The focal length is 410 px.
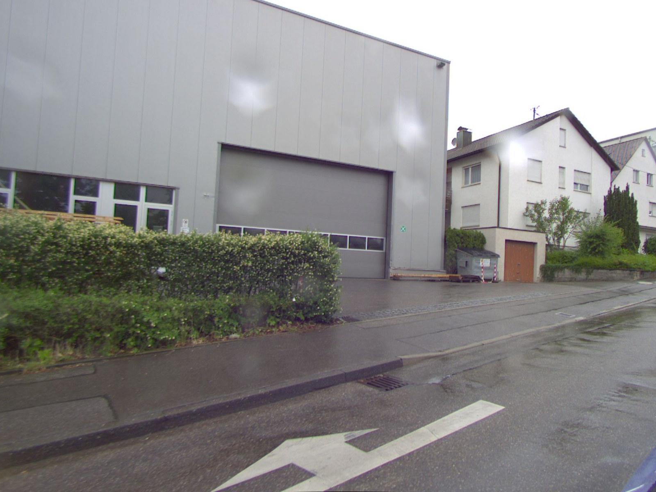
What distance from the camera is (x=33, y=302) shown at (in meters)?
5.11

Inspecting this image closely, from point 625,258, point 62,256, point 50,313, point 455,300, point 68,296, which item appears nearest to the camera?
point 50,313

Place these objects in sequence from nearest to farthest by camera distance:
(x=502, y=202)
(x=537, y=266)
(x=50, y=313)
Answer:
(x=50, y=313) < (x=537, y=266) < (x=502, y=202)

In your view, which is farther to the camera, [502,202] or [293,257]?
[502,202]

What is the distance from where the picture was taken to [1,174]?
1640 centimetres

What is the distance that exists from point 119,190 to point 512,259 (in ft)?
60.7

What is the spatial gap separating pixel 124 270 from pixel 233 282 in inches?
64.5

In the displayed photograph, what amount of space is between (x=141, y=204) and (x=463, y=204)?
20.9 meters

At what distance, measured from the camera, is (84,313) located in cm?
533

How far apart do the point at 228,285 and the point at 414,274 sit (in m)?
12.7

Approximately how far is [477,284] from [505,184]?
10832 millimetres

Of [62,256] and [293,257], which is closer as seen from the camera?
[62,256]

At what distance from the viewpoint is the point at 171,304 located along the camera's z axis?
5.82 metres

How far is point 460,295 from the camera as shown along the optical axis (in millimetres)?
11874

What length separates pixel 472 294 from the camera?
12.5 metres

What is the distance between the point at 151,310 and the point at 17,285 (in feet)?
7.10

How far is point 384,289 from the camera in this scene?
13.2 metres

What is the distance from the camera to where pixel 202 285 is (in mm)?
6862

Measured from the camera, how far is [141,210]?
49.7ft

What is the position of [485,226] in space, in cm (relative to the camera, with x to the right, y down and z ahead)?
(840, -97, 2136)

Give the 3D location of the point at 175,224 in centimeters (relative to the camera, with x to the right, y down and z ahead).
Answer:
(-570, -77, 1549)

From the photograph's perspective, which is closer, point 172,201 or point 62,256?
point 62,256

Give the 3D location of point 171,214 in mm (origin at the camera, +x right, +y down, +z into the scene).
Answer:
(-5826, -1133, 15544)
